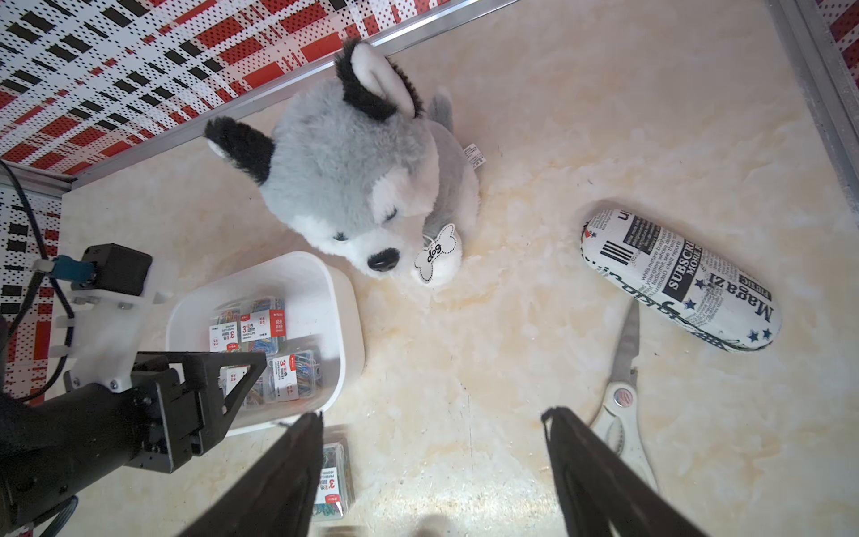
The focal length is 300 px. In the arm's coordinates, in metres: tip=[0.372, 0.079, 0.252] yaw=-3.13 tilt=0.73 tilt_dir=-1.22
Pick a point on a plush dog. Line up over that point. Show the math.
Plush dog: pixel (362, 172)
Spot straight below the gripper: (499, 366)
Gap right in the picture: about -0.050 m
Gap up in the picture: about 0.108 m
Picture right, in the arm's axes = (cos(yaw), sin(yaw)) = (cos(-3.13), sin(-3.13)) = (-1.000, -0.012)
Picture up, in the arm's axes = (-sin(yaw), cos(yaw)) = (0.012, -1.000)
Move = gap right * picture right + gap up * picture up = -0.050 * (-1.000, -0.012) + 0.108 * (0.012, -1.000) = (0.051, -0.107) m
Target = tip + move = (0.372, 0.079) + (0.051, -0.107) = (0.423, -0.028) m
Length of the move = sqrt(0.051^2 + (-0.107)^2) = 0.119 m
Already lined up (within 0.02 m)? 0.119 >= 0.02, so no
